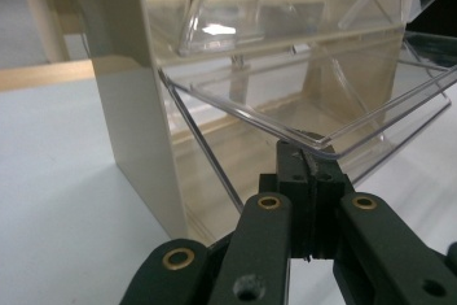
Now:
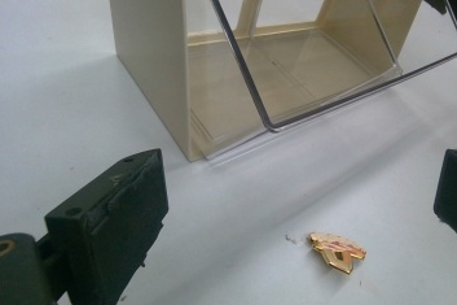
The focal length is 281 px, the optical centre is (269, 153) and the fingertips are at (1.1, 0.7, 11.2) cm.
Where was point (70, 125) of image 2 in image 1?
[72, 248]
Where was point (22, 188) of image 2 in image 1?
out of view
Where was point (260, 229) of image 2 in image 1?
out of view
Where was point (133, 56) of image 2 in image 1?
[130, 161]
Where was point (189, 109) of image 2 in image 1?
[186, 210]
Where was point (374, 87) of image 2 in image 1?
[371, 167]
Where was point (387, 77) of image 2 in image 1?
[379, 151]
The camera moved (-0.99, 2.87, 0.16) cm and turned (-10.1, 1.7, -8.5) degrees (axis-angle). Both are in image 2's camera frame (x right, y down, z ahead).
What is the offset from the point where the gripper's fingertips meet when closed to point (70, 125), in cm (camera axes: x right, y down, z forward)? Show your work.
Same point in image 1: (72, 248)
Lens distortion: small
Corrected for the turn = (72, 248) rotated by (10.1, -1.7, 8.5) degrees = (58, 167)
Shift in y = 167 − 125 = 42 px
Pixels from centre = 167 − 153 = 14 px
Depth = (focal length × move down − pixels from centre × move ahead) / shift = (281 × 2.87 − 14 × 0.16) / 42 = (806.47 − 2.24) / 42 = 804.23 / 42 = 19.1 cm
Right of the camera ≈ -13.7 cm
Down from the camera ≈ -2.0 cm
From the fingertips = (right, down, depth) − fingertips = (-13.7, -2.0, 19.1) − (1.1, 0.7, 11.2) = (-14.8, -2.7, 7.9) cm
Is that point where the fingertips would close? no
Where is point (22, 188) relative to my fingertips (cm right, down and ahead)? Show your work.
Same point in image 1: out of view, so can't triangulate
Depth ≈ 15.2 cm
Right of the camera = (x − centre x) × depth / focal length = (22 − 269) × 15.2 / 281 = -13.4 cm
Down from the camera = (y − centre y) × depth / focal length = (188 − 153) × 15.2 / 281 = 1.9 cm
From the fingertips = (right, down, depth) − fingertips = (-13.4, 1.9, 15.2) − (1.1, 0.7, 11.2) = (-14.5, 1.2, 4.0) cm
Is that point where the fingertips would close? no
